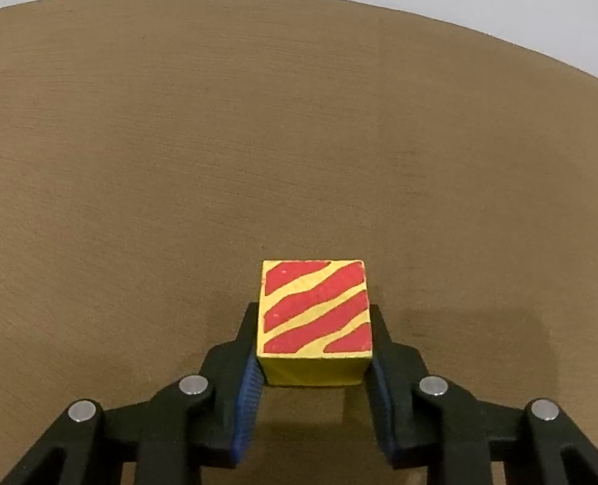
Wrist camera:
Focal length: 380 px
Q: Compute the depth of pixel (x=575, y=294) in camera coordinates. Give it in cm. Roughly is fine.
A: 15 centimetres.
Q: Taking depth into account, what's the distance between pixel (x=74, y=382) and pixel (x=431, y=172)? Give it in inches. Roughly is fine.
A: 8 inches.
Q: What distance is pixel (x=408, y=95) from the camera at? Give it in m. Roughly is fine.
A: 0.23 metres.
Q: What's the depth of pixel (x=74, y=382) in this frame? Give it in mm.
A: 117 millimetres.
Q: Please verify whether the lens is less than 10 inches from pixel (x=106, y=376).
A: Yep.
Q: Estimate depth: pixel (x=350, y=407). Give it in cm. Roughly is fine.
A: 12 centimetres.
